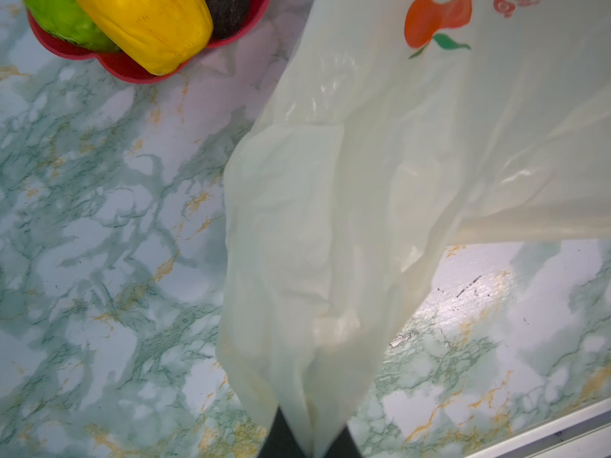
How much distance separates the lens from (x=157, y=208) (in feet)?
0.832

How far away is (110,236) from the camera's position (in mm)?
258

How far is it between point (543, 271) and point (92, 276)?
42.0cm

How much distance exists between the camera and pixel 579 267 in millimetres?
221

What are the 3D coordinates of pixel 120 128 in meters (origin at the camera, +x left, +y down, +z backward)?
(0.188, -0.096, -0.256)

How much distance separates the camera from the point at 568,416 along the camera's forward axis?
0.735 ft

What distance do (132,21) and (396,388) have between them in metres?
0.324

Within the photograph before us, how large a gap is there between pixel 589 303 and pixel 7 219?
0.556 metres

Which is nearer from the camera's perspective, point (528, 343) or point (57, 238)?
point (528, 343)

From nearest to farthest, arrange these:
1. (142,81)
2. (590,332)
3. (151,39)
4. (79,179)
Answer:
(151,39) → (142,81) → (590,332) → (79,179)

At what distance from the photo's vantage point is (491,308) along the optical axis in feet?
0.748

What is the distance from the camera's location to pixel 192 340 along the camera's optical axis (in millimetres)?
252

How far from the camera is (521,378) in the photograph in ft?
0.744

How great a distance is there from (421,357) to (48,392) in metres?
0.359

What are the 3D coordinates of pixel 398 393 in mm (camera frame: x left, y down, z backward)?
(-83, 136, -236)

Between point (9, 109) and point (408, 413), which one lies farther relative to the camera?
point (9, 109)

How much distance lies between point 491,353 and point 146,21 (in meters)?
0.349

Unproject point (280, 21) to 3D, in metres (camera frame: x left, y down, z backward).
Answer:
(0.025, -0.191, -0.241)

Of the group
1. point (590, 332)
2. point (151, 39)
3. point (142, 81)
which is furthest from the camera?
point (590, 332)

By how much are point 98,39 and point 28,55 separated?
0.142m

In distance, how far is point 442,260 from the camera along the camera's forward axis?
0.756 feet

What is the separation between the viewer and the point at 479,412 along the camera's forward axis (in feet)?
0.755

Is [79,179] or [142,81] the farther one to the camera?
[79,179]
